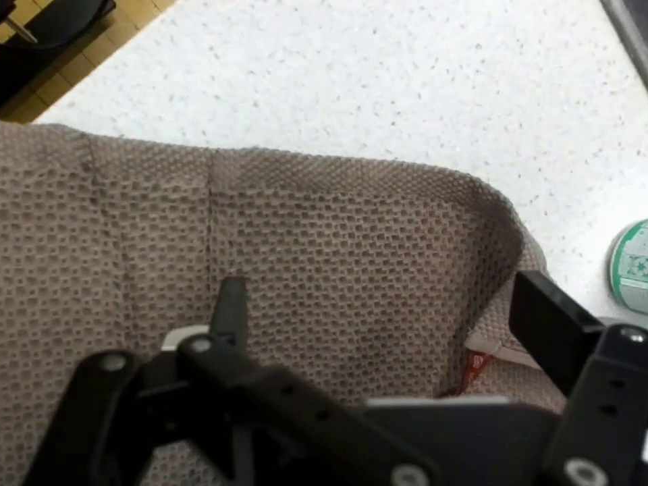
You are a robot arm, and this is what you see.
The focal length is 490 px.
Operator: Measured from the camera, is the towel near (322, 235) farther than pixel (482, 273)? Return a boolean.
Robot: False
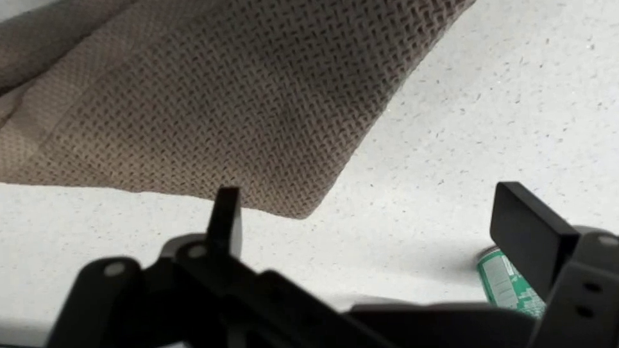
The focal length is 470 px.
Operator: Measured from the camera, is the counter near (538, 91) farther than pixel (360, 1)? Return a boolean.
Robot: True
